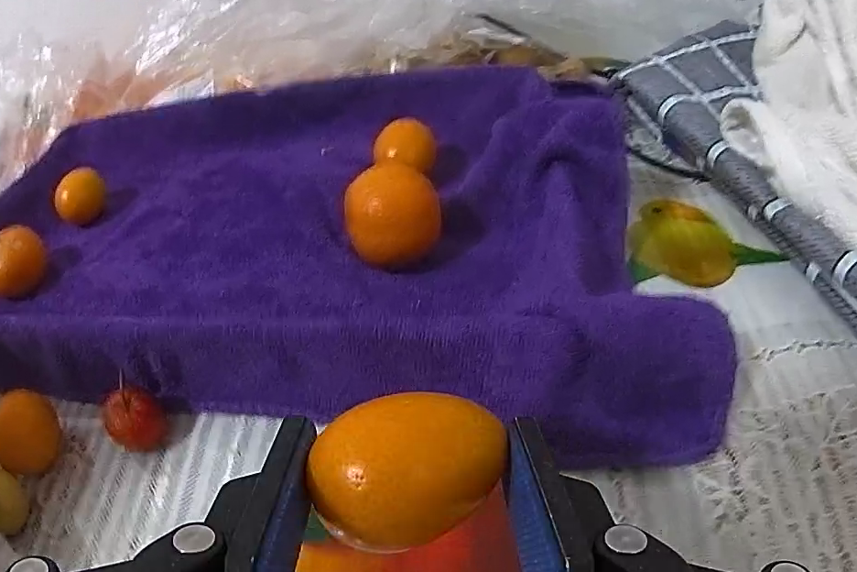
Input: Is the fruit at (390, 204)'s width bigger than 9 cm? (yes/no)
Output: no
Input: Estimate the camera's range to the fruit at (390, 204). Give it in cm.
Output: Maybe 21.2 cm.
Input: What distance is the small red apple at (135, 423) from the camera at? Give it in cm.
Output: Close to 17.3 cm.
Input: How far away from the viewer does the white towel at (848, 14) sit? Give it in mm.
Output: Around 176 mm.
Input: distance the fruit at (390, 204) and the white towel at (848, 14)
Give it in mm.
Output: I get 229 mm.
